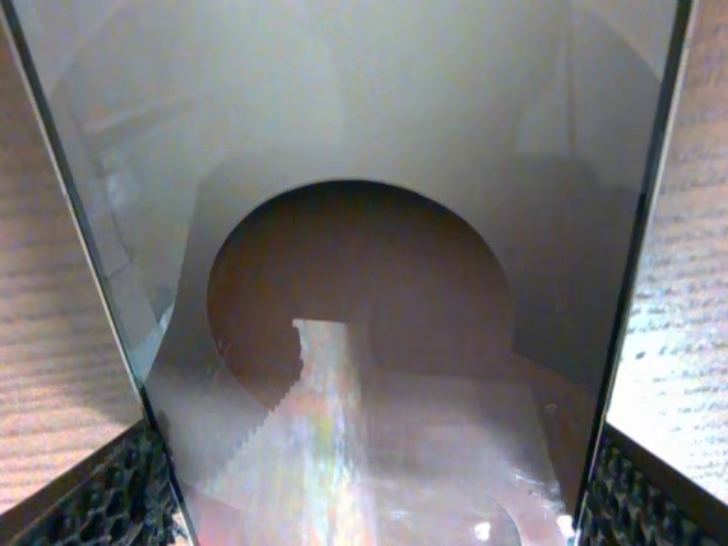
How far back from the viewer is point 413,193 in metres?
0.069

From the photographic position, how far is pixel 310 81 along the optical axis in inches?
2.45

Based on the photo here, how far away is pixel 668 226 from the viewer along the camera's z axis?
7.4 centimetres

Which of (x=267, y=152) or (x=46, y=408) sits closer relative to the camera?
(x=267, y=152)

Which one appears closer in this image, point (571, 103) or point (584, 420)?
point (571, 103)

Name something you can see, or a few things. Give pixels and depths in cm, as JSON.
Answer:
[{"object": "glossy phone", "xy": [355, 290], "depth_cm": 7.6}]

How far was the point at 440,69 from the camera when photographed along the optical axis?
0.060 m

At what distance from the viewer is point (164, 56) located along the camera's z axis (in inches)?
2.46

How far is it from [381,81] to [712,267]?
0.061m

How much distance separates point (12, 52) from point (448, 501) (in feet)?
0.325

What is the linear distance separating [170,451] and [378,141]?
6.5cm

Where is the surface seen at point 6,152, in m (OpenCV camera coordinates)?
(-0.054, -0.018, 0.076)

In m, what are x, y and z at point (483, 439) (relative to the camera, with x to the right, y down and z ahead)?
(0.021, 0.029, 0.084)

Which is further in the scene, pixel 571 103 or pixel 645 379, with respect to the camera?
pixel 645 379

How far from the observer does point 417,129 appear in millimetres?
64

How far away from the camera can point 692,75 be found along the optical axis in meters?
0.064

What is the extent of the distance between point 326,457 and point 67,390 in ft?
0.171

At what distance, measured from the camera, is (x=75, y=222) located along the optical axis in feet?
0.262
